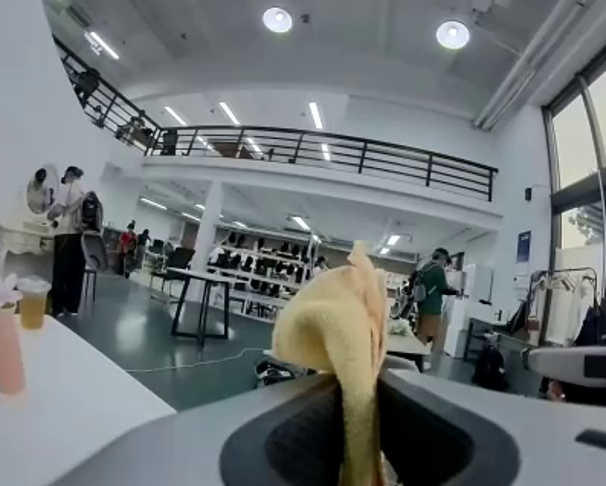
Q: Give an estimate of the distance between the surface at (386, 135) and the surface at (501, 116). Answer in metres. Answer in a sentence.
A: Going straight from the surface at (386, 135) to the surface at (501, 116) covers 2.45 m.
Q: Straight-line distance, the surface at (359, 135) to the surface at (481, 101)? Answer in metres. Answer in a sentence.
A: The surface at (359, 135) and the surface at (481, 101) are 2.85 m apart.
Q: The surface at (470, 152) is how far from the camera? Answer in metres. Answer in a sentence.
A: The picture puts the surface at (470, 152) at a depth of 3.64 m.
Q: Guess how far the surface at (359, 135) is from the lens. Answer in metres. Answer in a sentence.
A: The camera depth at the surface at (359, 135) is 4.29 m.
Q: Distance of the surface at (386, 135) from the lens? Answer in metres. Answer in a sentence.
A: The z-distance from the camera to the surface at (386, 135) is 4.15 m.
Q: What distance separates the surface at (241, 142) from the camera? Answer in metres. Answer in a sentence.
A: Along the camera's viewing axis, the surface at (241, 142) is 4.64 m out.
